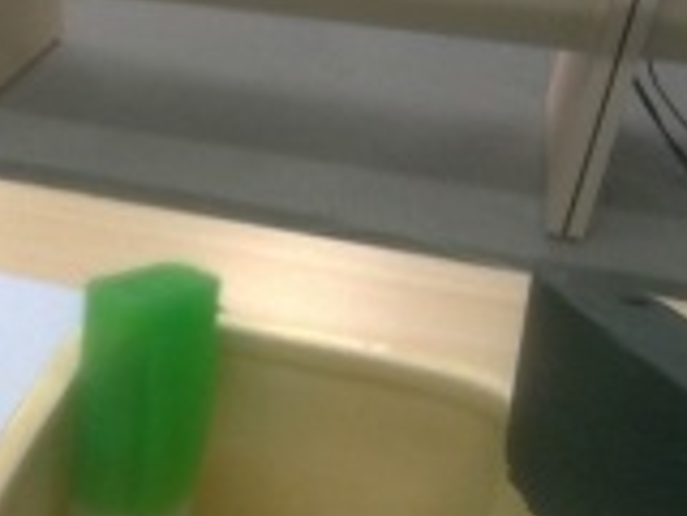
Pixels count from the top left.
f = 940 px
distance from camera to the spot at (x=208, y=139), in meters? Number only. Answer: 1.899
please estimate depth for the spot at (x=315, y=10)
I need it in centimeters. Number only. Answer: 158.0
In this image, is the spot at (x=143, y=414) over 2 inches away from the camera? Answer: Yep
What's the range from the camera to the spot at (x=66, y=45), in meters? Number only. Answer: 2.196
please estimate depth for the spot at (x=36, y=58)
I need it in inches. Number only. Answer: 81.3
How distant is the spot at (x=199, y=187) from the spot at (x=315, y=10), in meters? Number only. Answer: 0.394
